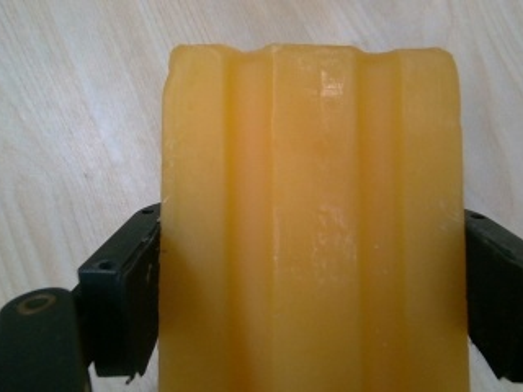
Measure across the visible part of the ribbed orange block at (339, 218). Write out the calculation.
True size: about 6.6 cm
Edges: (162, 218), (461, 218)
Size in pixels = 461 - 162 = 299 px
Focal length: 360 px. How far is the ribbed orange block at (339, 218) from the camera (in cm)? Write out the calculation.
Depth = focal length * true size / size in pixels = 360 * 6.6 / 299 = 7.9 cm
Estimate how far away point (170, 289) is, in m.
0.077
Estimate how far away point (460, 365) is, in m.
0.076
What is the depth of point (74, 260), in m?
0.136
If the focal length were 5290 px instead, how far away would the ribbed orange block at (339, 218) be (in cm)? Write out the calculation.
Depth = focal length * true size / size in pixels = 5290 * 6.6 / 299 = 116.8 cm
